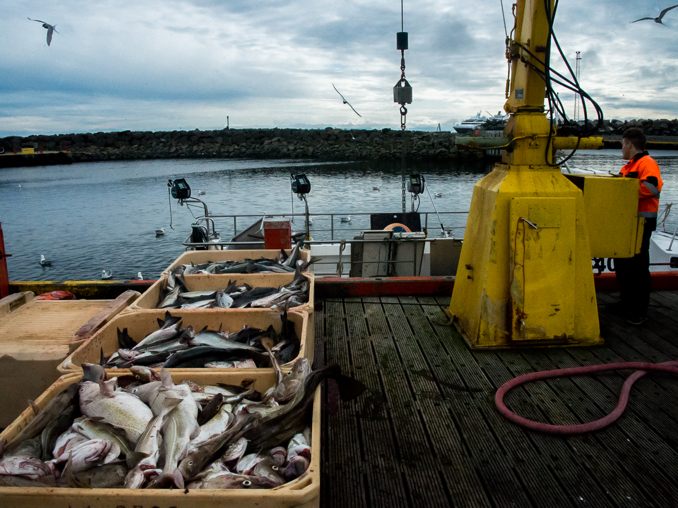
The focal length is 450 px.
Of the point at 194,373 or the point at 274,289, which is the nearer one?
the point at 194,373

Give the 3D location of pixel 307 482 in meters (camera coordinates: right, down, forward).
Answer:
(-0.11, 0.81, 1.61)

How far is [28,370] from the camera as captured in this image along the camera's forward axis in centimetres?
290

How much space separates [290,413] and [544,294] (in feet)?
8.49

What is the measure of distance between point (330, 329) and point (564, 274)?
2.18 m

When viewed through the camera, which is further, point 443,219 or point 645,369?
point 443,219

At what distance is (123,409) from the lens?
85.7 inches

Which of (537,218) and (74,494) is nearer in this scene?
(74,494)

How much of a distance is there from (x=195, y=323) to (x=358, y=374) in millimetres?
1347

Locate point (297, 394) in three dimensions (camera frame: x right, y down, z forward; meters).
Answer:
(-0.20, 0.68, 2.18)

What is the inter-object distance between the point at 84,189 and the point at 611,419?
151 ft

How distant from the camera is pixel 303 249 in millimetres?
5508

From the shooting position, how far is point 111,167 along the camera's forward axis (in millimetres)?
62378

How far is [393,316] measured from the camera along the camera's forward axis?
189 inches

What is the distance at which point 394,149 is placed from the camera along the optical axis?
59336mm

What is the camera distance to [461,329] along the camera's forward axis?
433 cm

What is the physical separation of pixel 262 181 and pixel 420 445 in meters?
41.1

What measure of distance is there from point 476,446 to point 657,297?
3656 mm

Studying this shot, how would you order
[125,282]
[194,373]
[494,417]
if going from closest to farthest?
1. [194,373]
2. [494,417]
3. [125,282]

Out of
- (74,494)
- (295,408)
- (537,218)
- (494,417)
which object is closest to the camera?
(74,494)

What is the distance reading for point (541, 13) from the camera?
361 centimetres

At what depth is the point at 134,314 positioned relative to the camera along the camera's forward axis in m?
3.45

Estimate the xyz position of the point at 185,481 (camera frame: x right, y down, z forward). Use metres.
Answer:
(-0.59, 0.88, 1.75)
